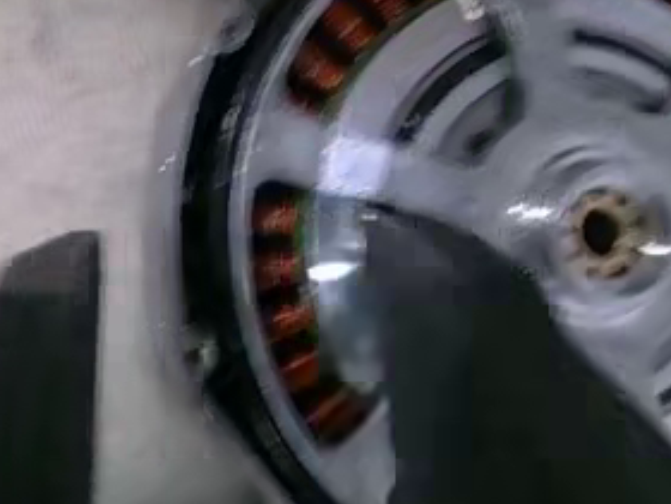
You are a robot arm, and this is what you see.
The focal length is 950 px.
please estimate depth for the spot at (530, 140)
No need to be exact. Use a full sentence.
=> The distance between the lens and the spot at (530, 140) is 12cm.
What's the range from the camera to the lid at (523, 121)? No need to be exact. Use a full sentence.
=> The lid at (523, 121) sits 12cm from the camera.
Let me check the distance from the lid at (523, 121) to the spot at (605, 159). No need to be exact. Use a full sentence.
=> A string stretched from the lid at (523, 121) to the spot at (605, 159) would measure 1cm.
